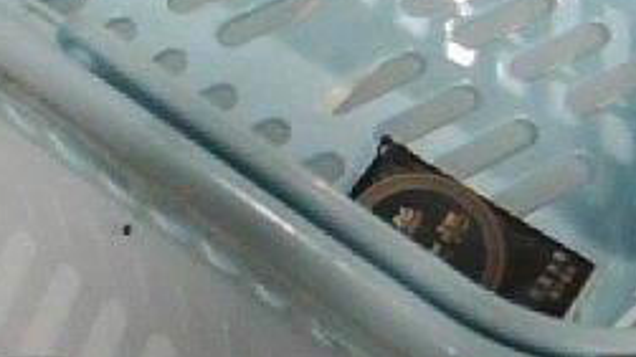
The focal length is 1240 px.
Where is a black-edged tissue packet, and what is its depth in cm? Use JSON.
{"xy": [426, 206], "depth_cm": 37.0}
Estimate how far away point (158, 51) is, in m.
0.425
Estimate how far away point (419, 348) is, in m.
0.196
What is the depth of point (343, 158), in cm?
40.7
